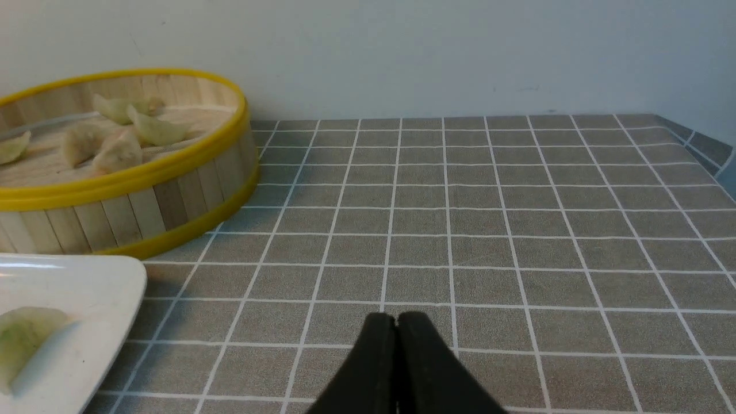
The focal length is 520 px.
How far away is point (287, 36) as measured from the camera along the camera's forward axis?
0.558 metres

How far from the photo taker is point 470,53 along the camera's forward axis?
0.559 meters

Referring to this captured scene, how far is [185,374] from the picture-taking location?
0.305m

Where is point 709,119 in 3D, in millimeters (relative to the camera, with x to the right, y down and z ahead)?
(371, -108, 587)

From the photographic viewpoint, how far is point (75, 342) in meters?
0.326

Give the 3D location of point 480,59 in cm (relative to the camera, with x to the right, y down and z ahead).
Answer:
(10.9, -16.9, 56.2)

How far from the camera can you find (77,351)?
320mm

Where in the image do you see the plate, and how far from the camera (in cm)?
(87, 287), 36.0 cm

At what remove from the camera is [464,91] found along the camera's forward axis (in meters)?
0.584

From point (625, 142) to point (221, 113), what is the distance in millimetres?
408

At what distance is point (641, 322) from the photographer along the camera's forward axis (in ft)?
1.056

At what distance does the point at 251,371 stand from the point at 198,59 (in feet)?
1.318

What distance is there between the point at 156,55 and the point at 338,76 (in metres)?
0.201

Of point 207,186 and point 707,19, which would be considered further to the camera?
point 707,19

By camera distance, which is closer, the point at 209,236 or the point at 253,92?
the point at 209,236

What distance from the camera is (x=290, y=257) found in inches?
15.43

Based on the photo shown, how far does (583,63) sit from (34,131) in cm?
57.1

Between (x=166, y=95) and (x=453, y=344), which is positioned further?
(x=166, y=95)
